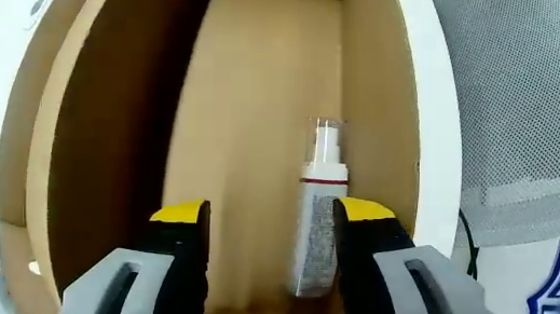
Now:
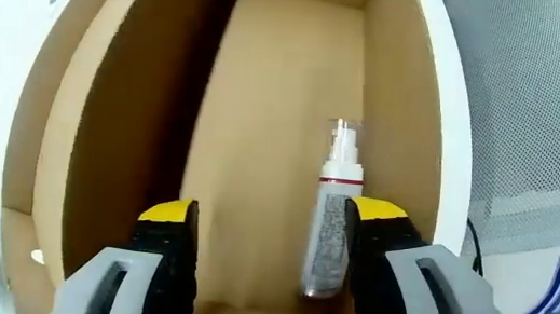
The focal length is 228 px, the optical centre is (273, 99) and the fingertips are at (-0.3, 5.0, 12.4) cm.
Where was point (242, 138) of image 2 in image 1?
[220, 140]
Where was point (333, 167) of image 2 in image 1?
[317, 168]
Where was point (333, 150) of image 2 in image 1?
[316, 150]
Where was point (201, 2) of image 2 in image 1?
[173, 4]
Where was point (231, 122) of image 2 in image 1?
[208, 124]
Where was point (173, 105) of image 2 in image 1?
[149, 110]
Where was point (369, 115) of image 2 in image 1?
[347, 111]
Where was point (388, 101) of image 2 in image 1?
[367, 97]
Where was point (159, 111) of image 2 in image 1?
[134, 118]
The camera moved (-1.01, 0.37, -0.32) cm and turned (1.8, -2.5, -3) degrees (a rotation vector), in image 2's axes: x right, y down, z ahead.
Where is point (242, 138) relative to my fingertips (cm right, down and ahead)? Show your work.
Match in image 1: (220, 140)
Lens distortion: too large to triangulate
Depth by eye ≈ 16.0 cm
Right of the camera = (x - centre x) * depth / focal length = (242 - 273) * 16.0 / 228 = -2.2 cm
Down from the camera = (y - centre y) * depth / focal length = (138 - 99) * 16.0 / 228 = 2.7 cm
Offset = (right, down, depth) - fingertips = (-2.2, 2.7, 16.0) - (-0.3, 5.0, 12.4) = (-1.9, -2.3, 3.6) cm
If I closed now, would that point be between the fingertips? no
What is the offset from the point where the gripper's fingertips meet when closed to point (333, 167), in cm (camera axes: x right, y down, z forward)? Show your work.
Match in image 1: (317, 168)
Lens distortion: too large to triangulate
Depth by eye ≈ 13.5 cm
Right of the camera ≈ 3.8 cm
Down from the camera ≈ 4.3 cm
Offset = (right, down, depth) - fingertips = (3.8, 4.3, 13.5) - (-0.3, 5.0, 12.4) = (4.1, -0.7, 1.1) cm
If I closed now, would that point be between the fingertips? maybe
